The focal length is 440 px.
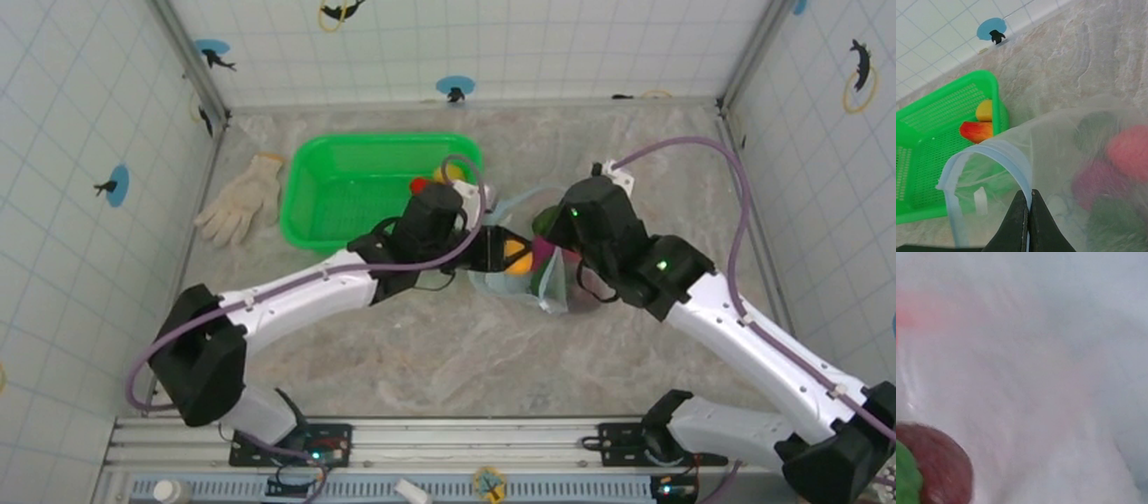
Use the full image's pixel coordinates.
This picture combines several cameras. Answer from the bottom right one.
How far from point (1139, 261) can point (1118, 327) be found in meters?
0.087

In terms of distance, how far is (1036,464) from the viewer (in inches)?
17.46

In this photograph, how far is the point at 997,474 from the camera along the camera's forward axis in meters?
0.394

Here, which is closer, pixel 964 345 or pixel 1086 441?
pixel 964 345

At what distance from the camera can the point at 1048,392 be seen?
51.1 centimetres

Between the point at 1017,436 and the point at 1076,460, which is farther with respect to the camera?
the point at 1076,460

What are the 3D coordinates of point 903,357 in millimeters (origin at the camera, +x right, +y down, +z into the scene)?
(-99, -17, 360)

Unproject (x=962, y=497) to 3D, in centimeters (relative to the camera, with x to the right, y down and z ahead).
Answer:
(-3.7, 7.4, 26.3)

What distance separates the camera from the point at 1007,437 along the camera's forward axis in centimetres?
42.5

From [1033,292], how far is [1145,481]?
325mm

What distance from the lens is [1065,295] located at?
0.645m

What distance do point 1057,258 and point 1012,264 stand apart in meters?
0.105

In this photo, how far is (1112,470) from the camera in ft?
1.831

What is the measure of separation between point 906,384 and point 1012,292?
22.3 cm

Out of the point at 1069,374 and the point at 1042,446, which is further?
the point at 1069,374

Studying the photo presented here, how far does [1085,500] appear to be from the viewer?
487 mm

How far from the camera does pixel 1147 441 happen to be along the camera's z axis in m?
0.650
